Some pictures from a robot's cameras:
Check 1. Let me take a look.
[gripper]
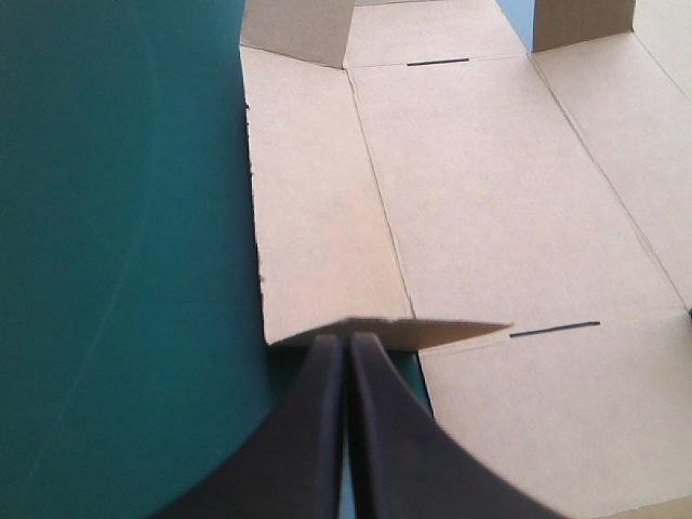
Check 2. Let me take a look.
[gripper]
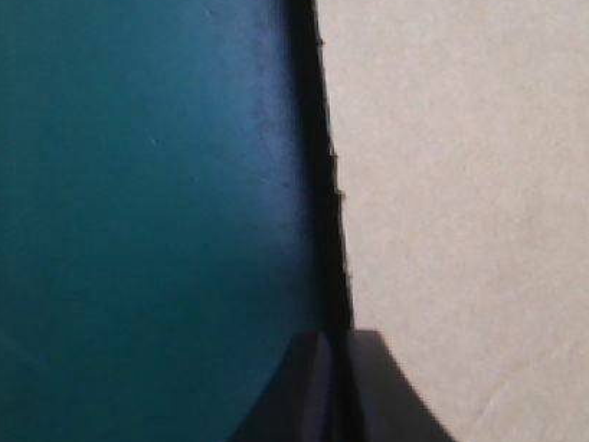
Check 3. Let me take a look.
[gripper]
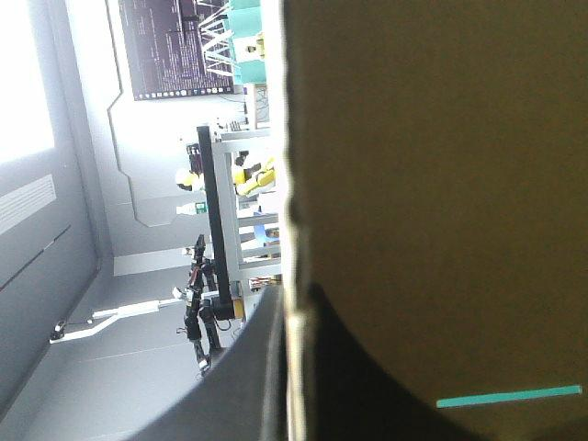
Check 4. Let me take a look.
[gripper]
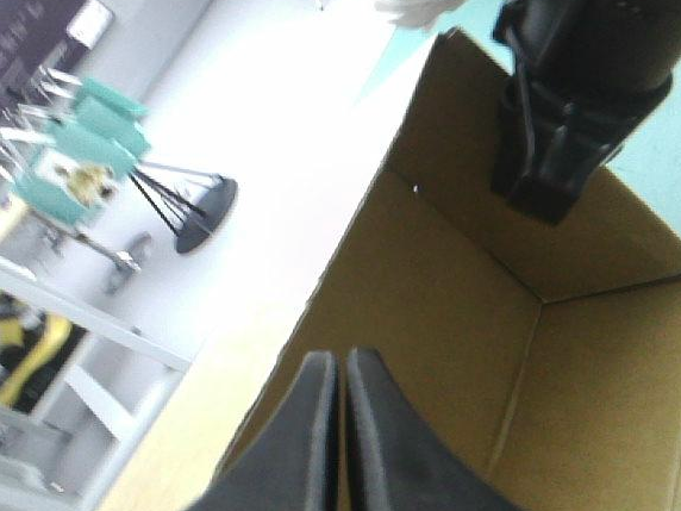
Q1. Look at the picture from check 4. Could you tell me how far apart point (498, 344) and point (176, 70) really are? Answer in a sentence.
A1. In the real scene, point (498, 344) and point (176, 70) are separated by 513.4cm, point to point.

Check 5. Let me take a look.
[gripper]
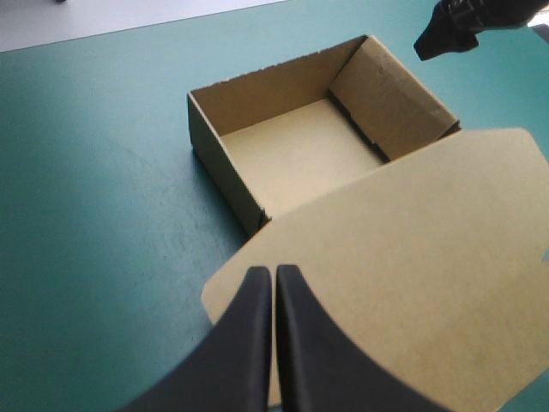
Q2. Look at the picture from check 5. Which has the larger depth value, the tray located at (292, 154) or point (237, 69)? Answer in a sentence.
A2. Between the tray located at (292, 154) and point (237, 69), the object deeper in the scene is point (237, 69).

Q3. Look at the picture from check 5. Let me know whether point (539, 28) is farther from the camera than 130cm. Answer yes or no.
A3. No.

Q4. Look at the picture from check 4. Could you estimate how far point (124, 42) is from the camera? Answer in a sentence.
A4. Point (124, 42) sits 451.6cm from the camera.

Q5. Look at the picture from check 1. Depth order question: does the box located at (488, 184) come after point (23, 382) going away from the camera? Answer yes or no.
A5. Yes.

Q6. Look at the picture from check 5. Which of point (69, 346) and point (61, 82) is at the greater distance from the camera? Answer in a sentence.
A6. Of point (69, 346) and point (61, 82), the one farther from the camera is point (61, 82).

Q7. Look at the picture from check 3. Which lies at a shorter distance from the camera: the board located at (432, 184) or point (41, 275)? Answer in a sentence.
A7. Of the two, the board located at (432, 184) and point (41, 275), the one nearest the camera is the board located at (432, 184).

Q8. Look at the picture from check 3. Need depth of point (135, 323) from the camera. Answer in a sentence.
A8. Point (135, 323) lies at roughly 430.4cm from the camera.

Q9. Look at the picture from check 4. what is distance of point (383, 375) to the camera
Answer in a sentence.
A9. Measured from the camera, point (383, 375) is 10.4cm away.

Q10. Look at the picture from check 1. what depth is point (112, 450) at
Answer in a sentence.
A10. The estimated depth of point (112, 450) from the camera is 29.5cm.

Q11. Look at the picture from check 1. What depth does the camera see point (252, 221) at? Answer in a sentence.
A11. Point (252, 221) appears at a camera distance of 38.7cm.

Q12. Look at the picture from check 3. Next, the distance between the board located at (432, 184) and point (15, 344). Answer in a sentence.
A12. A straight line from the board located at (432, 184) to point (15, 344) would be 423.9cm long.

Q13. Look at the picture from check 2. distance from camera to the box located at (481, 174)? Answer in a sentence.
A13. The box located at (481, 174) lies at roughly 21.3cm from the camera.

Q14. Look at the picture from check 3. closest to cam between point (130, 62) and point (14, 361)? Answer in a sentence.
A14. Of point (130, 62) and point (14, 361), nearest the camera position is point (14, 361).

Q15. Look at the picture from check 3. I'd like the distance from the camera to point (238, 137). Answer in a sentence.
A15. Seen from the camera, point (238, 137) lies at a depth of 204.7cm.

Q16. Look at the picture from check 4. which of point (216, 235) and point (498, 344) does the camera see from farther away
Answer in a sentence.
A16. Checking point (216, 235) against point (498, 344), the farther from the camera turns out to be point (216, 235).

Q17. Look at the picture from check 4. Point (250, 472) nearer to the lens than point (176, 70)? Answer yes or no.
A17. Yes.

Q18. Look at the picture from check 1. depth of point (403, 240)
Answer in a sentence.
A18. The z-distance from the camera to point (403, 240) is 37.8cm.

